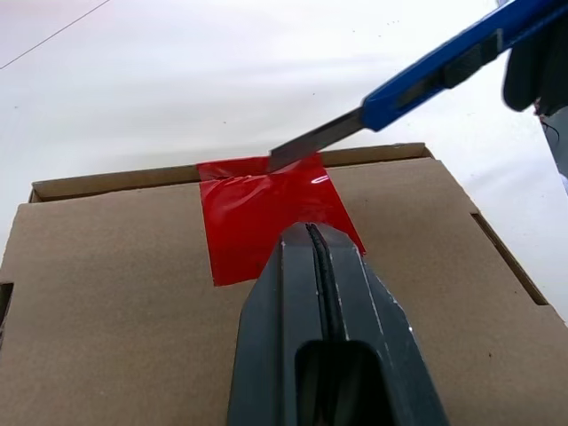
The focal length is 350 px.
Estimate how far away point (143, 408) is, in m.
0.074
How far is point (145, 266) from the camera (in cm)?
9.5
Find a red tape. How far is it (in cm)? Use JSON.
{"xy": [251, 204], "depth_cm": 11.2}
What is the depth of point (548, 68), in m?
0.117
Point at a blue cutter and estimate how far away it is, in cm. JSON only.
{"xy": [446, 67], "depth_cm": 10.0}
